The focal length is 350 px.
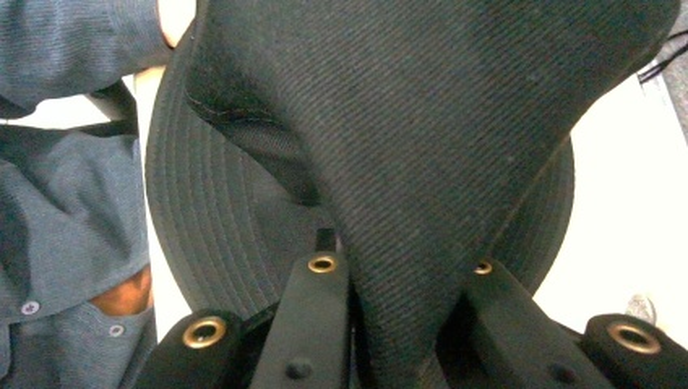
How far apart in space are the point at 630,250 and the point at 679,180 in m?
0.111

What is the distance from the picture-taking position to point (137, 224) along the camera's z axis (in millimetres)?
405

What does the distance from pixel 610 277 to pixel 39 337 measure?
0.597 meters

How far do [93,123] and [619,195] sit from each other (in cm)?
74.4

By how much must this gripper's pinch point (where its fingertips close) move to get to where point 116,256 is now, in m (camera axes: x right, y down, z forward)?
(-0.256, 0.062, 0.268)

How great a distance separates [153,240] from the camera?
387mm

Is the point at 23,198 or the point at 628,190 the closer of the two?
the point at 23,198

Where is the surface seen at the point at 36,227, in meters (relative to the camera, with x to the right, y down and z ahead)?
(-0.310, 0.034, 0.353)

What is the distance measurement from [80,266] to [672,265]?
2.112 feet

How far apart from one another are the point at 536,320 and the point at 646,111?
52.8 centimetres

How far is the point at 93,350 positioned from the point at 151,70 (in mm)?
318

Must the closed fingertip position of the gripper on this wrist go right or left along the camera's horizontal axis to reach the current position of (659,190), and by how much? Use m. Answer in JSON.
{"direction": "right", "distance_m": 0.368}

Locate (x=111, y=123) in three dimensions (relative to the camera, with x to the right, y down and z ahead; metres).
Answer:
(-0.360, -0.109, 0.542)

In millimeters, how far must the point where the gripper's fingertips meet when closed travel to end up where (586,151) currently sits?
428

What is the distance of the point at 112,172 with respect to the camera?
1.384 ft

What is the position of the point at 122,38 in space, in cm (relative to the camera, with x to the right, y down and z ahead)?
(-22.6, -16.0, 35.8)

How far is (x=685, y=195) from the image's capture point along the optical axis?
417 millimetres

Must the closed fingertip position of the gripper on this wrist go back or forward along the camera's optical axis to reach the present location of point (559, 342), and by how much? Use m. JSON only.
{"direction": "back", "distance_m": 0.056}

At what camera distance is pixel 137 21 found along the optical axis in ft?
1.145

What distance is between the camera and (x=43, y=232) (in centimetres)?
35.3

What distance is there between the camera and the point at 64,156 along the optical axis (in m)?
0.418

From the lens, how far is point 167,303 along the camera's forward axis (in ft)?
1.227

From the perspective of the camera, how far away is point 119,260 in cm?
38.3

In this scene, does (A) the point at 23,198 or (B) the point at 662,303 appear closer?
(A) the point at 23,198

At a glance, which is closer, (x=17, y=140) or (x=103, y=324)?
(x=103, y=324)
